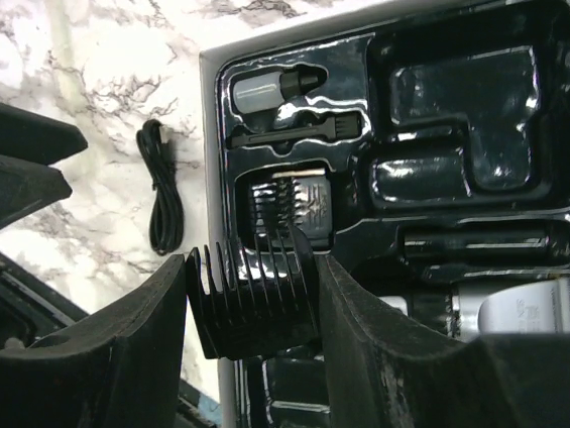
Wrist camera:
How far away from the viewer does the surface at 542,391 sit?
3.1 cm
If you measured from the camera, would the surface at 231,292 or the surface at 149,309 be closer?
the surface at 149,309
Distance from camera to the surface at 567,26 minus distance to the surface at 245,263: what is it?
4.4 cm
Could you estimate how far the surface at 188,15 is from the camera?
32.3 cm
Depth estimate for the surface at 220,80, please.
24.9 cm
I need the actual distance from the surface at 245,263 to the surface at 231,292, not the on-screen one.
1.1 cm
